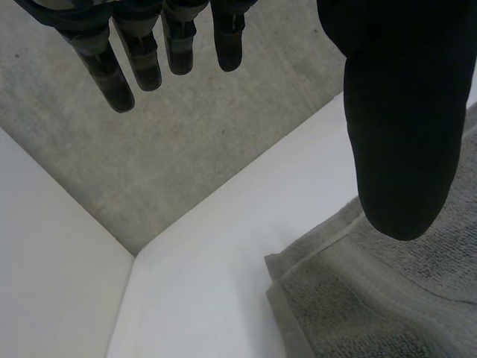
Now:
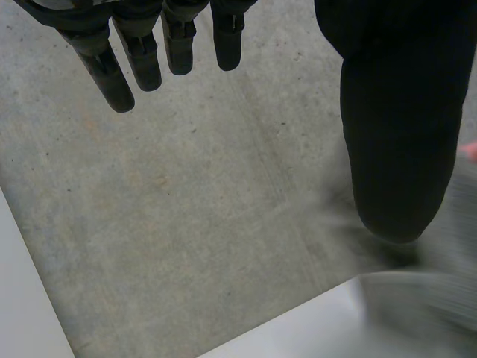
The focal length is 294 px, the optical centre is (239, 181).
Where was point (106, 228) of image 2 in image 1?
[76, 91]
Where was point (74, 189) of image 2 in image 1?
[22, 54]
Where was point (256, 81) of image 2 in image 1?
out of view
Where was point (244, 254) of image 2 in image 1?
[228, 88]
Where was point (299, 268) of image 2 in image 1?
[288, 91]
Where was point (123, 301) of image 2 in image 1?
[121, 161]
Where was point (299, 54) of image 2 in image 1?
out of view
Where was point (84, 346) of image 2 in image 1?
[100, 209]
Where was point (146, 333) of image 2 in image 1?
[153, 186]
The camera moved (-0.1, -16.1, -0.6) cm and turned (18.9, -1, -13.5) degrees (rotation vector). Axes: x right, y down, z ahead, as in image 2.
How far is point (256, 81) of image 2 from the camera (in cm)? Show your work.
In image 1: out of view, so can't triangulate
Estimated depth ≈ 72.0 cm
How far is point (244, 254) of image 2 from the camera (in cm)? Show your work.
In image 1: (228, 88)
Lens distortion: small
Without the rotation = (228, 88) rotated by (-18.9, 1, 13.5) degrees = (243, 188)
Disparity in y = 188 - 254 = -66 px
Pixels from centre = 188 - 181 = 7 px
Depth = (focal length × move down - pixels from centre × move ahead) / disparity = (294 × (-16.1) - 7 × (-0.6)) / (-66) = (-4733.4 - (-4.2)) / (-66) = -4729.2 / (-66) = 71.7 cm
